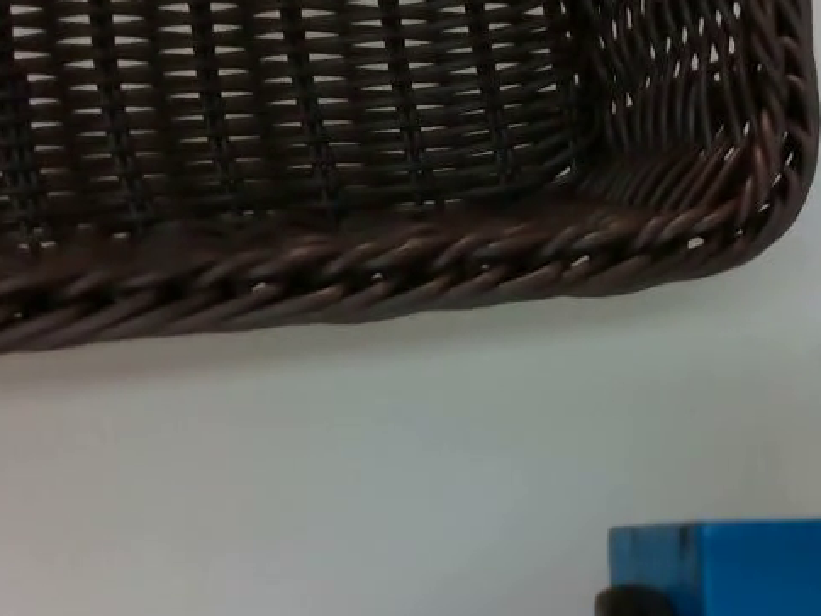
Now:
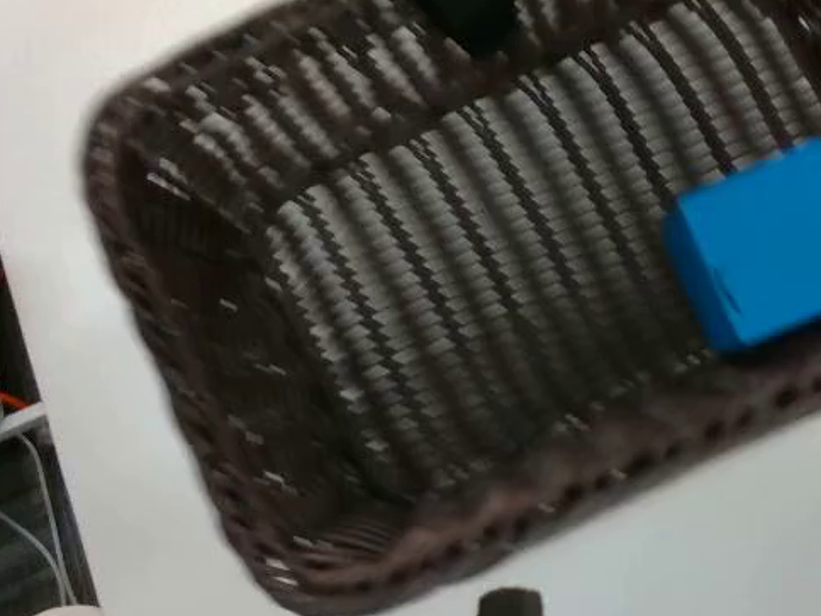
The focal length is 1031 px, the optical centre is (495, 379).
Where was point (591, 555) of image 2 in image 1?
[145, 431]
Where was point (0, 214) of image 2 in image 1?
out of view
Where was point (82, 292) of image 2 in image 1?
out of view
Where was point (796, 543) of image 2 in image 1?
[401, 485]
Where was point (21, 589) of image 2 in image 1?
out of view
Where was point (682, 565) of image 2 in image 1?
[256, 475]
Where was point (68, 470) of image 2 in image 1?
out of view
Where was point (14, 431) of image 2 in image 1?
out of view
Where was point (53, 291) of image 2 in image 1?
out of view
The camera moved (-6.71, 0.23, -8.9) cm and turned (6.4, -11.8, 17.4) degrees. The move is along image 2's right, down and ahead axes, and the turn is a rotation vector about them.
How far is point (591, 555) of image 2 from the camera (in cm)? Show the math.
In image 1: (145, 431)
Lens distortion: small
Without the rotation = (145, 431) rotated by (-6.4, 11.8, -17.4) degrees = (410, 610)
Shift in x = 410 - 591 = -181 px
Pixels from centre = 410 - 495 = -85 px
Depth = (focal length × move right - pixels from centre × move ahead) / shift = (1031 × (-6.71) - (-85) × (-8.9)) / (-181) = (-6918.01 - 756.5) / (-181) = -7674.51 / (-181) = 42.4 cm
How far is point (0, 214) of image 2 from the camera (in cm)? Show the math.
In image 1: out of view, so can't triangulate
Depth ≈ 52.5 cm
